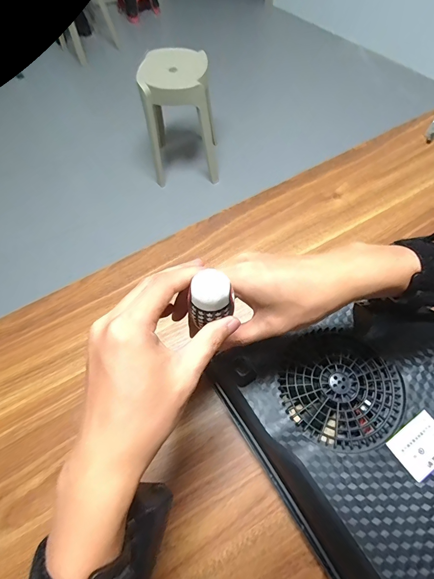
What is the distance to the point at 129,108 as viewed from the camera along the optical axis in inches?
89.83

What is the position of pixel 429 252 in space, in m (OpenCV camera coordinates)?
(0.167, -0.029, 0.253)

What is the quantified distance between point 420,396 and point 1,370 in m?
0.49

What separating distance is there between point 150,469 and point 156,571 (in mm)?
89

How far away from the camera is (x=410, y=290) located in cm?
25.8

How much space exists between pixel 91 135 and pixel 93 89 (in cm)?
29.3

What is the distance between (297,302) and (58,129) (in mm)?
2544

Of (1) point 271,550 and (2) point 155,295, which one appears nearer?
(2) point 155,295

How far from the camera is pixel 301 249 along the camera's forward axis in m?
0.48

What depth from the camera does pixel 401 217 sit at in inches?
19.56

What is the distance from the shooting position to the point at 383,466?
0.31 metres

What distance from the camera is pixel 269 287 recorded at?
0.25m

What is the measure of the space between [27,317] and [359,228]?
1.620 feet

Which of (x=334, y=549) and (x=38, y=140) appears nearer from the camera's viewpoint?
(x=334, y=549)

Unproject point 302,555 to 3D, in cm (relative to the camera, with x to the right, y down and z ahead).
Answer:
(8.5, 26.4, 32.0)

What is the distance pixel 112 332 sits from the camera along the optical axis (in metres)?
0.20

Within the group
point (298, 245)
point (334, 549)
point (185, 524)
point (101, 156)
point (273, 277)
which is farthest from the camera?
point (101, 156)

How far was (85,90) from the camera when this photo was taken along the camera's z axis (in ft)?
7.11

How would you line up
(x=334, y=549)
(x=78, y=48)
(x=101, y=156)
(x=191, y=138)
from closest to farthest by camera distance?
(x=334, y=549), (x=191, y=138), (x=78, y=48), (x=101, y=156)

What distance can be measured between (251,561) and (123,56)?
2.64 meters

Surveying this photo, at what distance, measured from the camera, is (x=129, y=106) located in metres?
2.27

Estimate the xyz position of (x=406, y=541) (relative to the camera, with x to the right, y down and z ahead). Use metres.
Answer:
(0.166, 0.220, 0.283)

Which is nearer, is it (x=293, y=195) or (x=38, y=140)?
(x=293, y=195)
